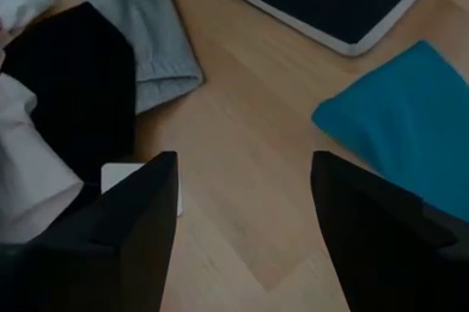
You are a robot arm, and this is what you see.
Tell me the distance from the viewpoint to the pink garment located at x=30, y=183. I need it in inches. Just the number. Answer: 9.1
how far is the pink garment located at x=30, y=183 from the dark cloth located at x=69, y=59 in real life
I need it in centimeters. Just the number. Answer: 8.9
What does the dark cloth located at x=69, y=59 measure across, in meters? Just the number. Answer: 0.080
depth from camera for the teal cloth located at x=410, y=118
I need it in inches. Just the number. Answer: 8.2
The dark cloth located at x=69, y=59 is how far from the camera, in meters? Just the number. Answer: 0.271
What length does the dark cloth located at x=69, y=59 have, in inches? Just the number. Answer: 4.5
